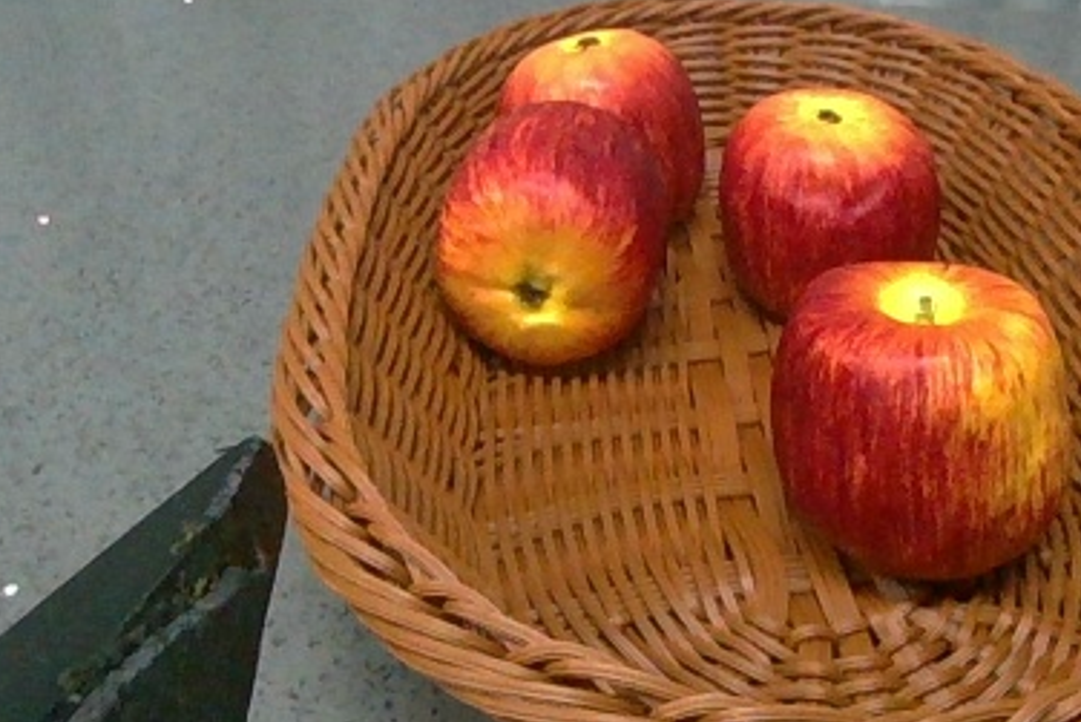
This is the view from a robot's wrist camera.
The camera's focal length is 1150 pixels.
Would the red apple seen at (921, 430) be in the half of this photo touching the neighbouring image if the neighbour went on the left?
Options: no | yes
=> no
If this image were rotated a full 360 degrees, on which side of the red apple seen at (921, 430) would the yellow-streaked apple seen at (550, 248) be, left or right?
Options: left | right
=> left
